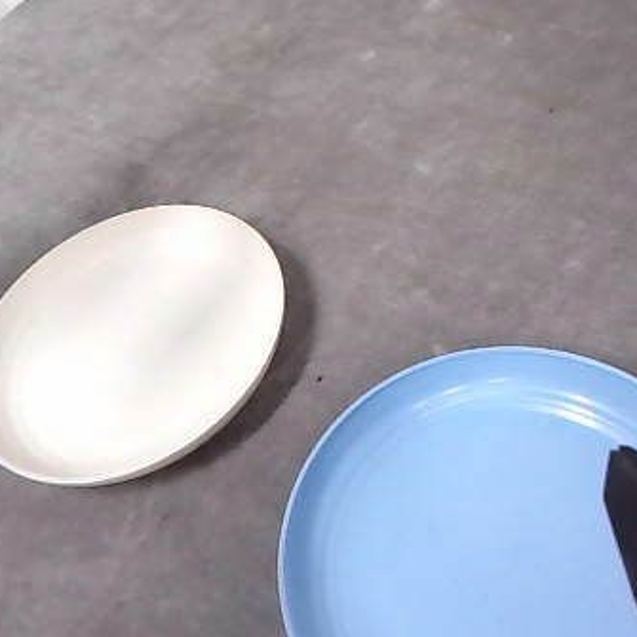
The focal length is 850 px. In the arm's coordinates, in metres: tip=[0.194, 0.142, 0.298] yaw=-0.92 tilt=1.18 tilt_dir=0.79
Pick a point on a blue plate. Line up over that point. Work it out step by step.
Blue plate: at (455, 592)
Where the gripper would land: below the image
Error right in the image ≈ -0.013 m
Error up in the image ≈ 0.102 m
Image right, in the arm's axes = (cos(yaw), sin(yaw)) = (cos(-0.92), sin(-0.92)) = (0.606, -0.796)
Image up, in the arm's axes = (-sin(yaw), cos(yaw)) = (0.796, 0.606)
Move = error right × image right + error up × image up = -0.013 × (0.606, -0.796) + 0.102 × (0.796, 0.606) = (0.073, 0.072) m
Target = tip + move = (0.194, 0.142) + (0.073, 0.072) = (0.267, 0.214) m
Length of the move = √(0.073² + 0.072²) = 0.103 m
Already lined up (within 0.02 m)? 0.103 ≥ 0.02, so no
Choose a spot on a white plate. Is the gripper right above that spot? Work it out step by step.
White plate: at (130, 341)
Where the gripper would land: below the image
Error right in the image ≈ -0.189 m
Error up in the image ≈ 0.281 m
Image right, in the arm's axes = (cos(yaw), sin(yaw)) = (cos(-0.92), sin(-0.92)) = (0.606, -0.796)
Image up, in the arm's axes = (-sin(yaw), cos(yaw)) = (0.796, 0.606)
Move = error right × image right + error up × image up = -0.189 × (0.606, -0.796) + 0.281 × (0.796, 0.606) = (0.109, 0.321) m
Target = tip + move = (0.194, 0.142) + (0.109, 0.321) = (0.303, 0.463) m
Length of the move = √(0.109² + 0.321²) = 0.339 m
Lined up (within 0.02 m)? 0.339 ≥ 0.02, so no
